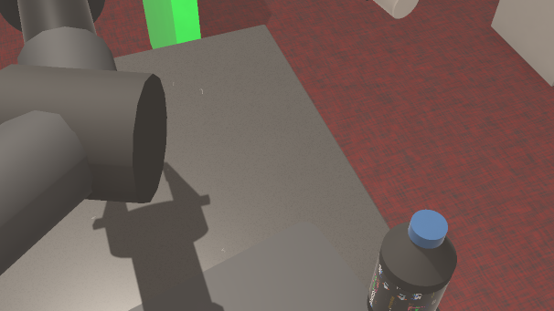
Which lies at the greater depth: pixel (163, 101) or pixel (397, 276)?
=> pixel (397, 276)
please estimate depth for the bottle @ (411, 274)
Measure in centimetres. A rough figure will do. Leave out the unit.
=> 49
closer one? pixel (463, 162) / pixel (469, 40)
=> pixel (463, 162)
What's the 3D distance pixel (430, 275) to pixel (409, 248) (centimetres)? A rough figure will do. Leave out the unit.
=> 3
